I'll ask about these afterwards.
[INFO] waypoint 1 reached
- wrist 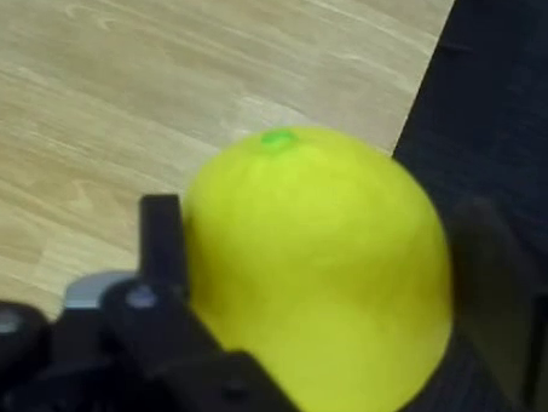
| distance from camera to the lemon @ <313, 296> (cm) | 16.0 |
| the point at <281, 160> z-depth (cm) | 16.9 |
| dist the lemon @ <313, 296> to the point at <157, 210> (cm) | 3.1 |
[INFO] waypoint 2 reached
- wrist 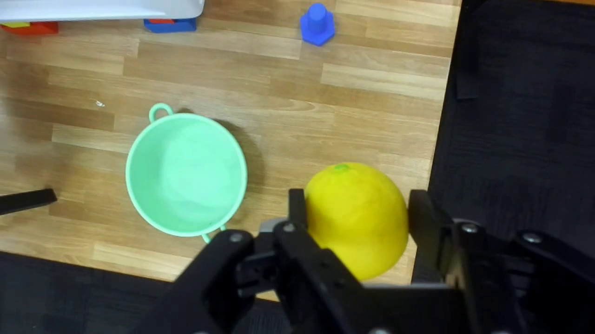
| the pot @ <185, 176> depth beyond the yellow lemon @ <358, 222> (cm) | 32.8 |
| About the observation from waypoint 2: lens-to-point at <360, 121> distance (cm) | 46.1 |
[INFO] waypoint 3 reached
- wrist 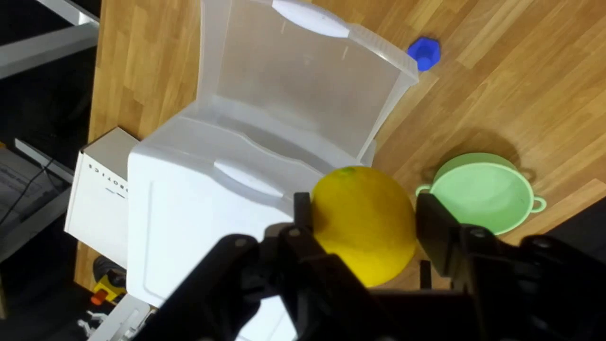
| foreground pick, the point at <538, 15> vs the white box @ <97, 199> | point at <538, 15> |
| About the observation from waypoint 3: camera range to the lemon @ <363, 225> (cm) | 15.9 |
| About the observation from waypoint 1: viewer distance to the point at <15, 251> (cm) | 35.5 |
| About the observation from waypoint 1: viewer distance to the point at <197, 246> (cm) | 16.5 |
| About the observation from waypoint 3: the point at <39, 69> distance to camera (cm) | 187.4 |
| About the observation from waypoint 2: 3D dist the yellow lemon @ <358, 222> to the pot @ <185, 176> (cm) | 37.6 |
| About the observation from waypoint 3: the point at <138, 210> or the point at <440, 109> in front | point at <138, 210> |
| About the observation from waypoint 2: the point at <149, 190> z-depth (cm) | 46.5 |
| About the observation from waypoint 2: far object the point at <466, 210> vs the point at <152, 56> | point at <466, 210> |
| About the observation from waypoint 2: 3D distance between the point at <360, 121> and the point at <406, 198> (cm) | 12.2 |
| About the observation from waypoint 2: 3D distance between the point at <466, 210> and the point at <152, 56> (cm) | 112.2 |
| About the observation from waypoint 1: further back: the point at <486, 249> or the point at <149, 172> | point at <149, 172> |
